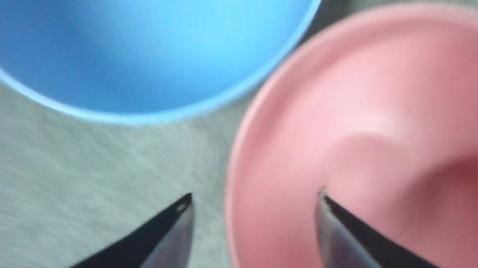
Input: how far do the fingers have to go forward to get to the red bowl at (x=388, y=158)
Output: roughly 5.8 cm
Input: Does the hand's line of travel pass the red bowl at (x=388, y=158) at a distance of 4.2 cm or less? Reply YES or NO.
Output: NO
